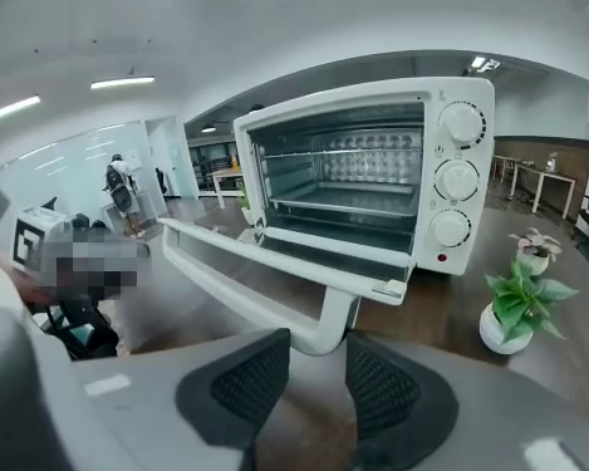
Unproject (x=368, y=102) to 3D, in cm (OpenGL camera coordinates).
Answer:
(9.0, 17.1, -19.9)

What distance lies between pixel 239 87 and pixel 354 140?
3776 mm

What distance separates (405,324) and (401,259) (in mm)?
104

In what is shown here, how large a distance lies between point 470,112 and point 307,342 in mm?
260

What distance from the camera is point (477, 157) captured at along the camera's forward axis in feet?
0.466

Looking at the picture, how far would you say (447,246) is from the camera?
20.3 cm

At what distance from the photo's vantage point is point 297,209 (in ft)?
1.455

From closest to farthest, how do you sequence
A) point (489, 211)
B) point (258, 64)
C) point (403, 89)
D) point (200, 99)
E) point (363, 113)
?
point (403, 89)
point (363, 113)
point (489, 211)
point (258, 64)
point (200, 99)

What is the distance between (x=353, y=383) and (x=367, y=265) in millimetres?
241

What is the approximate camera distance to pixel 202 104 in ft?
12.044

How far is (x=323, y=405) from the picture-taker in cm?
13.3

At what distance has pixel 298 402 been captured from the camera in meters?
0.139

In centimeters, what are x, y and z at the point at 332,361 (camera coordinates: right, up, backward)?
(3.6, -13.0, -17.0)

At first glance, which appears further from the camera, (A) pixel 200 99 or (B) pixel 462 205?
(A) pixel 200 99

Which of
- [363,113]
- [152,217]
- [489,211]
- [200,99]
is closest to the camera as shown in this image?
[363,113]

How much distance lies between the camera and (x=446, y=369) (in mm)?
49

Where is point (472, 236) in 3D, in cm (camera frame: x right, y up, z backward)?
(22.4, -0.1, -17.8)

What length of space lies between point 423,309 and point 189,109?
5719 mm

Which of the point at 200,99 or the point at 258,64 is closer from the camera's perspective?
the point at 258,64

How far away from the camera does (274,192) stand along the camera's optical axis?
1.439ft

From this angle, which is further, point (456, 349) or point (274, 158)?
point (274, 158)

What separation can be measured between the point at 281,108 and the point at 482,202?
0.317 metres

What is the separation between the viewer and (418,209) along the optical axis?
216mm
